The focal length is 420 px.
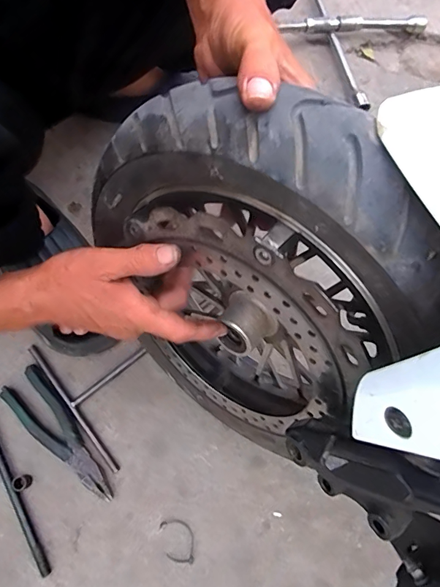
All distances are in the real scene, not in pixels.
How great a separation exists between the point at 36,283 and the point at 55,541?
0.34 meters

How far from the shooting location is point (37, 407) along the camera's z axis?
536mm

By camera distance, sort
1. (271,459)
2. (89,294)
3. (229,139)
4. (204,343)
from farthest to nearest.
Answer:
(271,459) > (204,343) > (89,294) > (229,139)

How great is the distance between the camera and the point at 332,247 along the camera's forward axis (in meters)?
0.26

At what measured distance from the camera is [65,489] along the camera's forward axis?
1.686ft

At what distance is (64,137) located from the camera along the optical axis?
65.0cm

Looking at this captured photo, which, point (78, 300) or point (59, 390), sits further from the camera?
point (59, 390)

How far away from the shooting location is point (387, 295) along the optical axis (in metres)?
0.25

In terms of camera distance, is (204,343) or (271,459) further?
(271,459)

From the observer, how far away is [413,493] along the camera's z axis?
219 mm

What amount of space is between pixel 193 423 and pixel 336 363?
0.30m

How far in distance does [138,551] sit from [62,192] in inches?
19.30

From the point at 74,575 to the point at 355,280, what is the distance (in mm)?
471

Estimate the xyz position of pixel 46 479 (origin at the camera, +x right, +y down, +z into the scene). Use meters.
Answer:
(-0.212, 0.227, 0.516)

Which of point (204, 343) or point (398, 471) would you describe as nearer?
point (398, 471)

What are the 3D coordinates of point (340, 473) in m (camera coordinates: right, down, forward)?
(0.075, 0.113, 0.268)

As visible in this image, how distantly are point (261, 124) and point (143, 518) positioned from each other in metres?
0.47

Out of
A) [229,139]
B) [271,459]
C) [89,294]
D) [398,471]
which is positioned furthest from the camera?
[271,459]

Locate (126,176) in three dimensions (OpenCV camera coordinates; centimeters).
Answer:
(-7.2, -9.0, 32.0)

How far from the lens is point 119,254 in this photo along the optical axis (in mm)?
318

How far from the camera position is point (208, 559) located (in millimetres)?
495

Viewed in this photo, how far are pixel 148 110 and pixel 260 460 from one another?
1.392 feet

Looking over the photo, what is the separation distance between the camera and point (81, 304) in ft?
1.04
